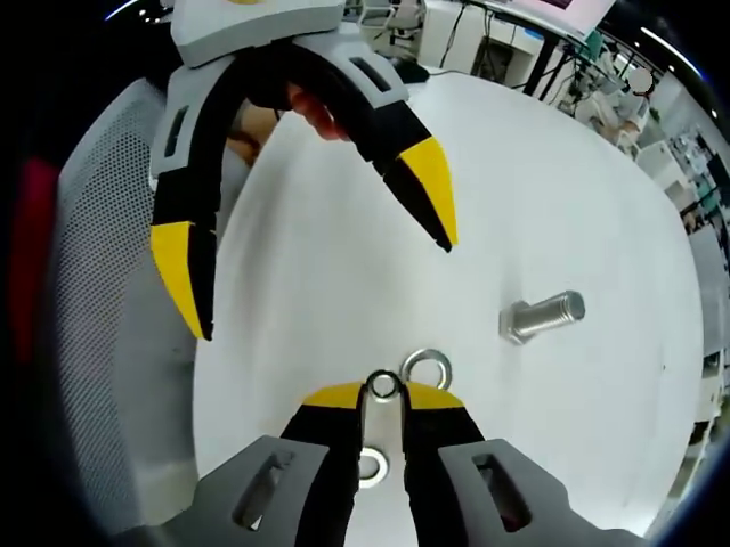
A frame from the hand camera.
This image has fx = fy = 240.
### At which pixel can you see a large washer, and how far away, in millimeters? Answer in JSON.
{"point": [426, 370], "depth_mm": 148}

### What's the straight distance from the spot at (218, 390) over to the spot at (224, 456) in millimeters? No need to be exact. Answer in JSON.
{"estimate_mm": 57}

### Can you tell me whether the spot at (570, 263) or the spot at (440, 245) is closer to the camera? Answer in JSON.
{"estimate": "spot at (440, 245)"}

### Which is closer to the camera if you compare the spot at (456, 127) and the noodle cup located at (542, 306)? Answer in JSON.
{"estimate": null}

